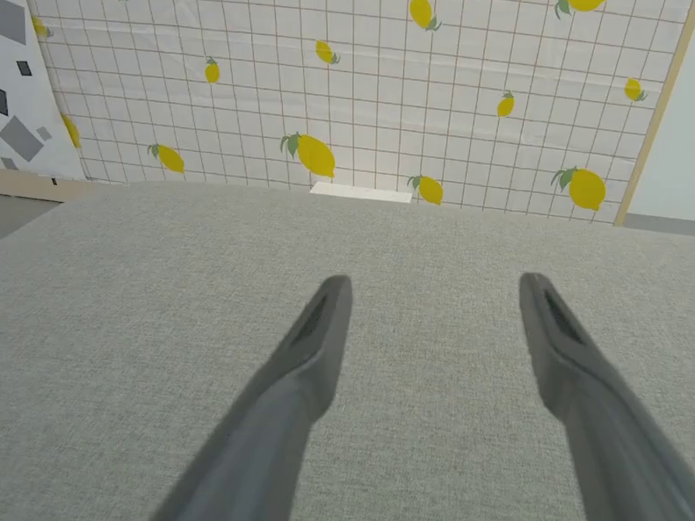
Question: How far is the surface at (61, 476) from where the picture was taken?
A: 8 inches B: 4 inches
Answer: A

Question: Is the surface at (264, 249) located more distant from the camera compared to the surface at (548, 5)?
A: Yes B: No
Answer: B

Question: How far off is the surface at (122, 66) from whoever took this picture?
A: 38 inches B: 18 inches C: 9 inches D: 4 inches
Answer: A

